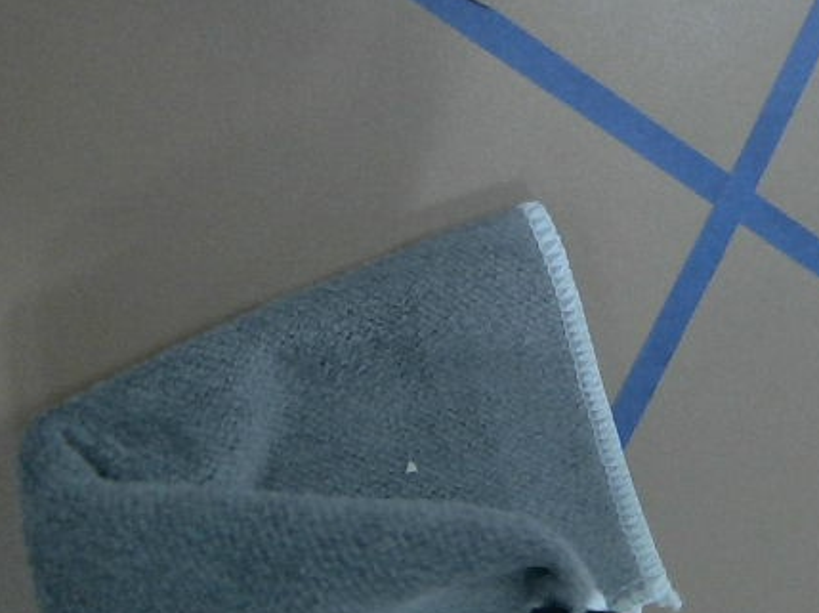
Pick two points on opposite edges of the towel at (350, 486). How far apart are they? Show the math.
True span: about 13.4 cm
Edge pixels: (37, 589), (607, 403)
Apparent span = sqrt((607 - 37)^2 + (589 - 403)^2) = 600 px
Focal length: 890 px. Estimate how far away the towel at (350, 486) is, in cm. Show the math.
Depth = focal length * true span / apparent span = 890 * 13.4 / 600 = 19.9 cm
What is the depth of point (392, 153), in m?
0.22
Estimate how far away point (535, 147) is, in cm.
23.2
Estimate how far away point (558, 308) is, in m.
0.23
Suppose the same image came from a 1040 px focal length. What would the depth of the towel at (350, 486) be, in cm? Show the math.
Depth = focal length * true span / apparent span = 1040 * 13.4 / 600 = 23.2 cm
